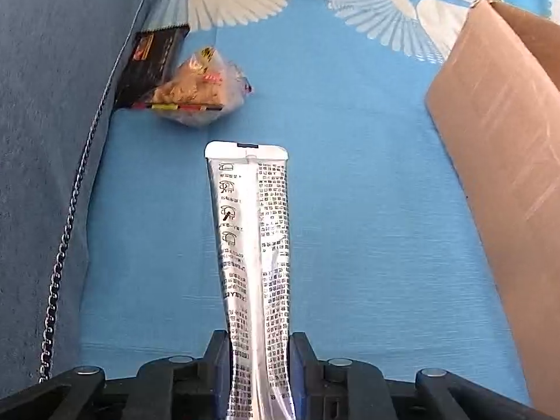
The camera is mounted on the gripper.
Q1. Could you figure out which of the peanut bag and the cardboard box is farther away?
A1. the peanut bag

Q2. will need to grip the peanut bag, how wide is it
Round it.
A2. ~6 centimeters

Q3. Estimate, in the real 3D scene, the distance from the peanut bag at [197, 87] to the blue sheet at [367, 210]. Round it.
A3. ~15 centimeters

Q4. Compare the depth of the silver sachet and the blue sheet. Which is farther?
A4. the blue sheet

